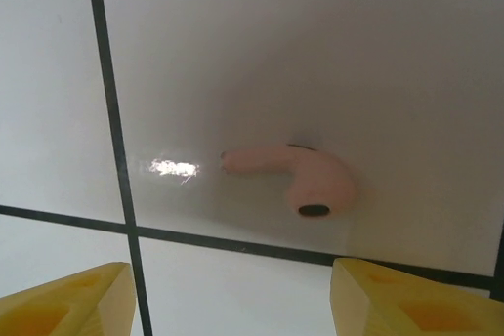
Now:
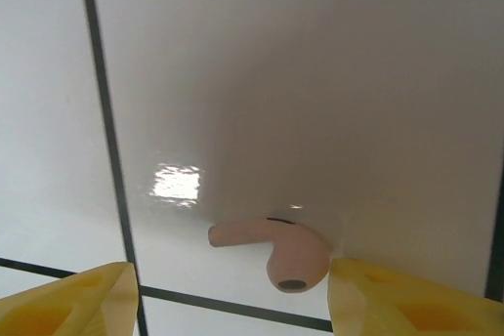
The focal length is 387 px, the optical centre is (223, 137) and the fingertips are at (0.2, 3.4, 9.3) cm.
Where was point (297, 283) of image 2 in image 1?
[319, 209]
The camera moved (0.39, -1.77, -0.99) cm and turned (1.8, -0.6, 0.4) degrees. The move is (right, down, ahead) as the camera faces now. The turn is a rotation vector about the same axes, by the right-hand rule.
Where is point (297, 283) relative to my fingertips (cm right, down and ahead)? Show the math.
Same point in image 1: (319, 209)
Lens distortion: small
Without the rotation = (319, 209) rotated by (-1.8, 0.6, -0.4) degrees = (324, 221)
Disparity in y = 221 - 283 = -62 px
Pixels from centre = 221 - 137 = 84 px
Depth = (focal length * move down - pixels from centre * move ahead) / disparity = (387 * (-1.77) - 84 * (-0.99)) / (-62) = (-684.99 - (-83.16)) / (-62) = -601.83 / (-62) = 9.7 cm
Right of the camera = (x - centre x) * depth / focal length = (297 - 223) * 9.7 / 387 = 1.9 cm
Down from the camera = (y - centre y) * depth / focal length = (283 - 137) * 9.7 / 387 = 3.7 cm
Offset = (right, down, depth) - fingertips = (1.9, 3.7, 9.7) - (0.2, 3.4, 9.3) = (1.7, 0.3, 0.4) cm
Between the fingers? yes
